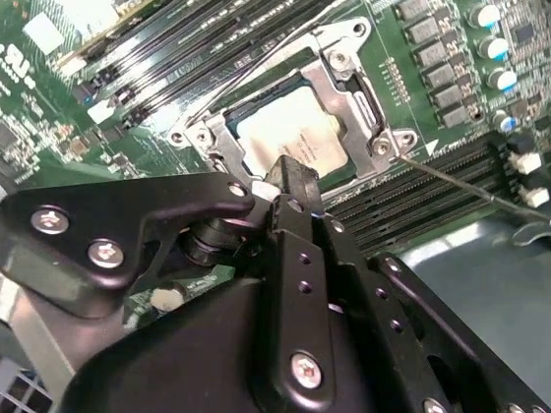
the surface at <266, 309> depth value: 3.0 inches.
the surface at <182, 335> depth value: 2.6 inches.
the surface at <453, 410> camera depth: 2.8 inches.
